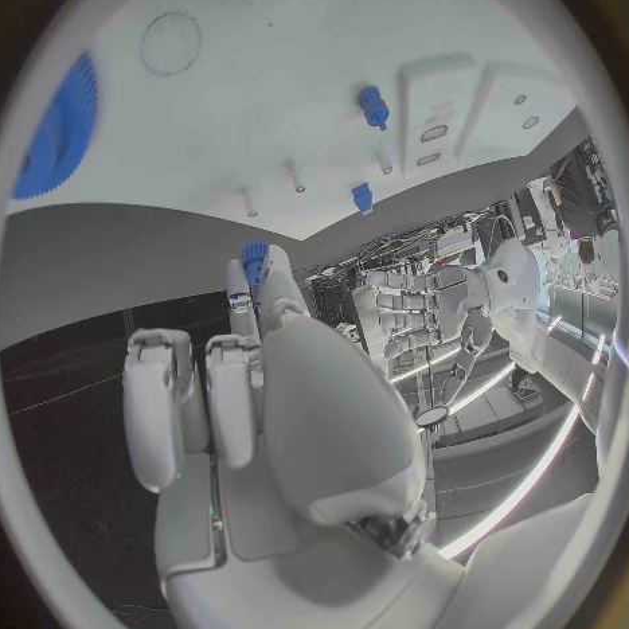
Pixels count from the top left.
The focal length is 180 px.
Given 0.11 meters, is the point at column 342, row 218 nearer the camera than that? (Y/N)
N
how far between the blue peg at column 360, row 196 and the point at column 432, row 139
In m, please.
Taking depth into account, the blue peg at column 360, row 196 and the point at column 432, row 139 are 0.083 meters apart.
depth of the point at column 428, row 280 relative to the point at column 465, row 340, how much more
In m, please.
The extra depth of the point at column 428, row 280 over the point at column 465, row 340 is 0.051 meters.
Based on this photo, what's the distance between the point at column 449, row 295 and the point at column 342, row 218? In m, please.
As the crow flies, the point at column 449, row 295 to the point at column 342, row 218 is 0.178 meters.
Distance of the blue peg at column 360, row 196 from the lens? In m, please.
From the viewpoint of this photo, the blue peg at column 360, row 196 is 0.169 meters away.
